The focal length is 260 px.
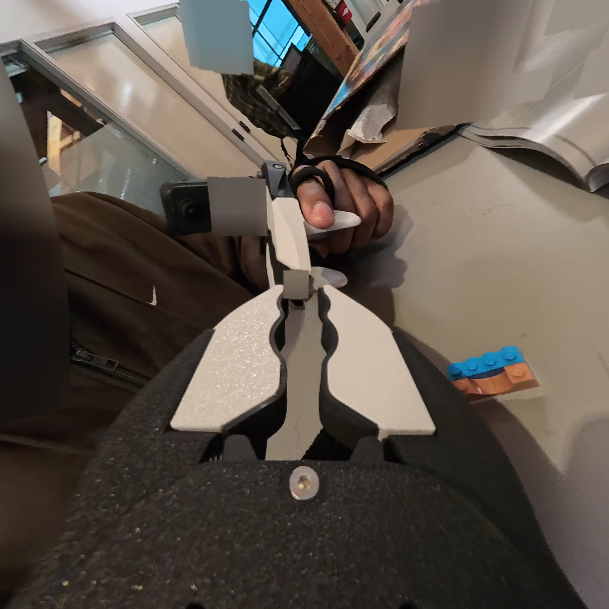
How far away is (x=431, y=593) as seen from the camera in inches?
1.50

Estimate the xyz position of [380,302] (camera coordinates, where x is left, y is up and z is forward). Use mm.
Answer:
(-65, 2, 217)

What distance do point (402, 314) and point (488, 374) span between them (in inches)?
2.96

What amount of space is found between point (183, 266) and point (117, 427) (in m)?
0.326

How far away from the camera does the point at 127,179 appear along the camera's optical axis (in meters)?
2.223

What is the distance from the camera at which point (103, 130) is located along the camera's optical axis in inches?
83.01

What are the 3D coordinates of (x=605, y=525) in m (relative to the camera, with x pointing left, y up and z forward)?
(-0.099, -0.073, 0.084)

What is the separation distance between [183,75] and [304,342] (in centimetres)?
366.7

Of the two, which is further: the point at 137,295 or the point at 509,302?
the point at 137,295

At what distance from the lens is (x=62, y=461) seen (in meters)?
0.205

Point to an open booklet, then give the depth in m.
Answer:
(540,145), 0.148 m

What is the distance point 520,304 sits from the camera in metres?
0.136

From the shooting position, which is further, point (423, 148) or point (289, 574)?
point (423, 148)

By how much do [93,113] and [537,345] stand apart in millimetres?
3004

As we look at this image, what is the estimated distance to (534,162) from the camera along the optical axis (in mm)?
173

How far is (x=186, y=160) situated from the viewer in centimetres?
242.5

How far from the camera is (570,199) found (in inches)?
5.66

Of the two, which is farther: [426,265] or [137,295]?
[137,295]
